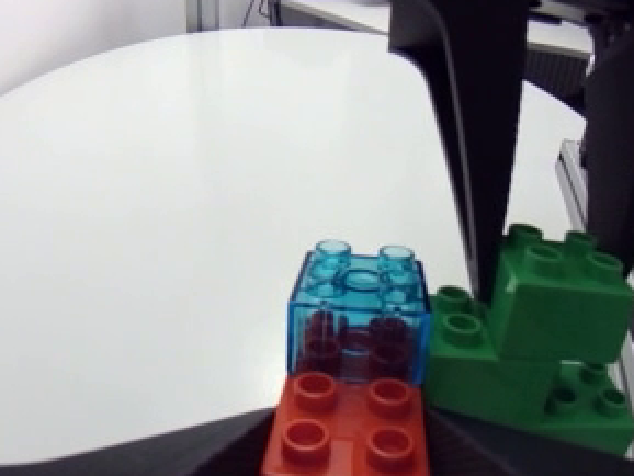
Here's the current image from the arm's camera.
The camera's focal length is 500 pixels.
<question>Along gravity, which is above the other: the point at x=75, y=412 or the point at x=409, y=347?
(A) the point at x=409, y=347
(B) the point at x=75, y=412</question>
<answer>A</answer>
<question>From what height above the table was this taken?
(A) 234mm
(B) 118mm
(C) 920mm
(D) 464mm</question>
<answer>A</answer>
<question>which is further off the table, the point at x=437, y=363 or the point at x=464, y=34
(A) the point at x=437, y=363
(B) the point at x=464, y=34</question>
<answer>B</answer>
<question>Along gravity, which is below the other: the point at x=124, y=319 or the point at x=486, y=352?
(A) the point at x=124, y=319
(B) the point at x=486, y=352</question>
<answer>A</answer>
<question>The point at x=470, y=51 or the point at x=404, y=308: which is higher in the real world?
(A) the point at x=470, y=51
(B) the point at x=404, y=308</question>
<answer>A</answer>
